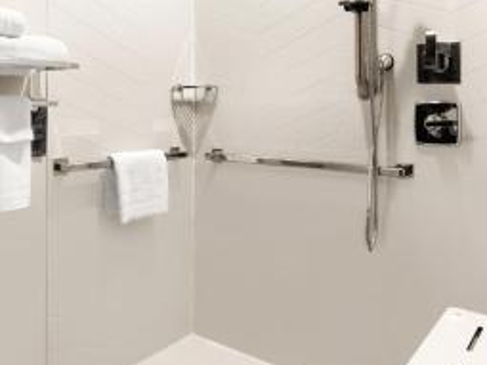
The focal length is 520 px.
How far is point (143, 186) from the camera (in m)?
2.16
